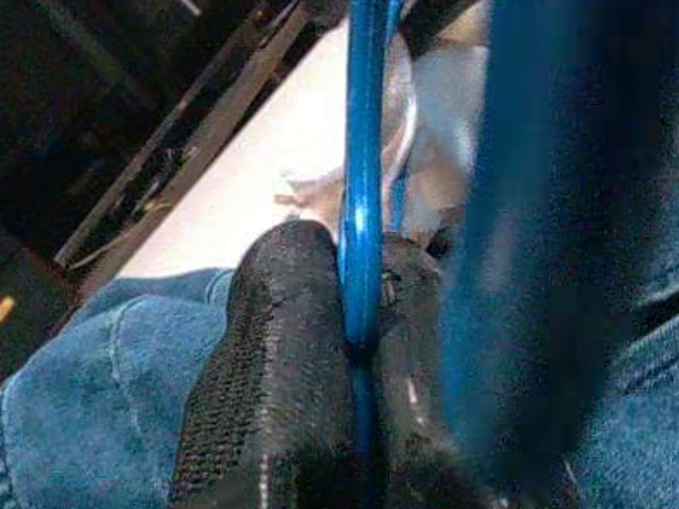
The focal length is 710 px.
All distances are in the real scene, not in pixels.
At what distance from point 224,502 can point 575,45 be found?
0.153ft

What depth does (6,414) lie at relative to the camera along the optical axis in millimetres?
222

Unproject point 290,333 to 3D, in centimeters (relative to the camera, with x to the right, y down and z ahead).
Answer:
(-0.5, 0.7, 6.8)

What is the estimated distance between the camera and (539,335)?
74 mm

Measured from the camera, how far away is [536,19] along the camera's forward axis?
2.32 inches

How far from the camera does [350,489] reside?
68 mm

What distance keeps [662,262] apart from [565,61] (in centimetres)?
11.8

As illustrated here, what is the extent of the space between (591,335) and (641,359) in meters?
0.07

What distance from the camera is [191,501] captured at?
5.9cm

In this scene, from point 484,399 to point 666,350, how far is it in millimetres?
72

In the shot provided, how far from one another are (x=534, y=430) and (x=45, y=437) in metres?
0.17

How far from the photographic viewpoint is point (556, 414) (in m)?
0.08

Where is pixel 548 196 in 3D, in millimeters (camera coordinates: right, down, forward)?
(19, -5, 65)

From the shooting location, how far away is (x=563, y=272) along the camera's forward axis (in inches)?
2.73

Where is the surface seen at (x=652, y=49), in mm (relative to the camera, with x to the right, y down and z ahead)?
(25, -16, 57)

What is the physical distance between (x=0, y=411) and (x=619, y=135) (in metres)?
0.22

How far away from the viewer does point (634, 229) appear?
66 millimetres

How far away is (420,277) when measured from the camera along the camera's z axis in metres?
0.09
